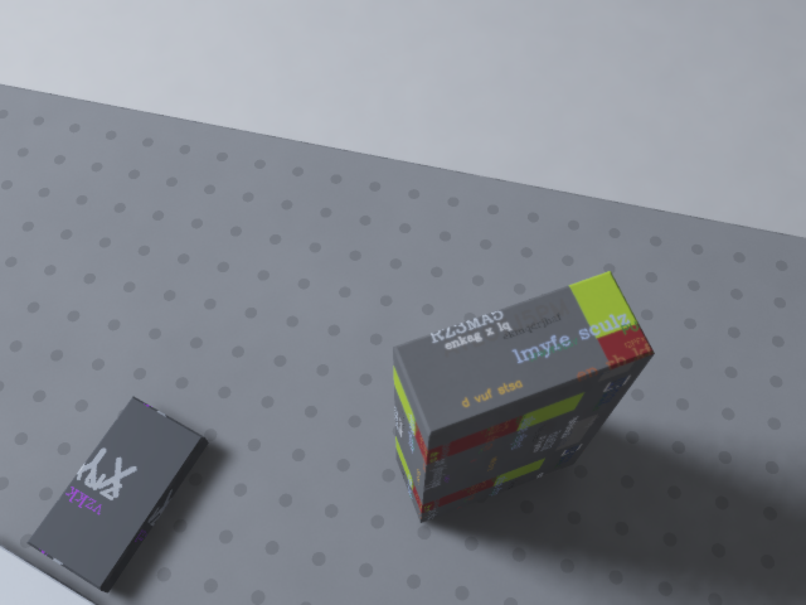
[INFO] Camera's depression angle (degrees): 65
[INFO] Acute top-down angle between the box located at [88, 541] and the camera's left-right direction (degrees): 61
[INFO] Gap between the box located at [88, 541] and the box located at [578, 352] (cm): 6.8
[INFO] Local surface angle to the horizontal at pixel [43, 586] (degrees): 0
